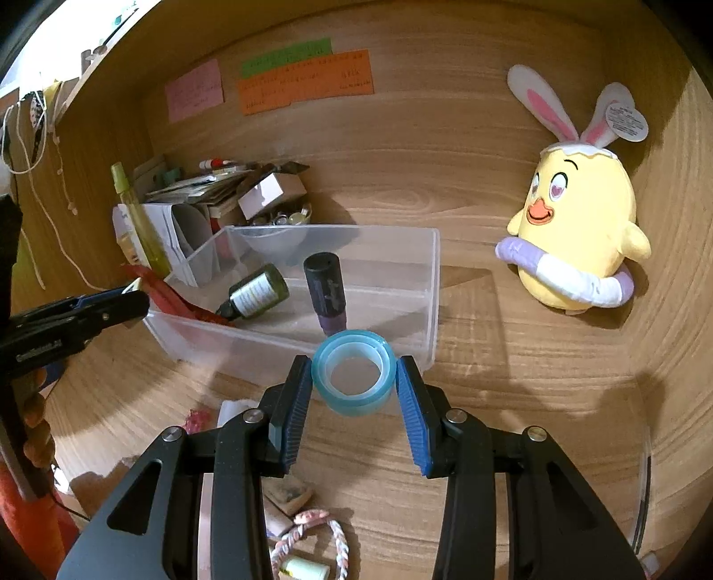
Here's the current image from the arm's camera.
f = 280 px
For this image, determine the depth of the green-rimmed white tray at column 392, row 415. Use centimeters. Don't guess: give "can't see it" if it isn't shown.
can't see it
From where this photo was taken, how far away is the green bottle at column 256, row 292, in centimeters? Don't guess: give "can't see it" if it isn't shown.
I'd estimate 26.1 cm.
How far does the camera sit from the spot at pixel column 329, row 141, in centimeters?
I'd estimate 33.7 cm.
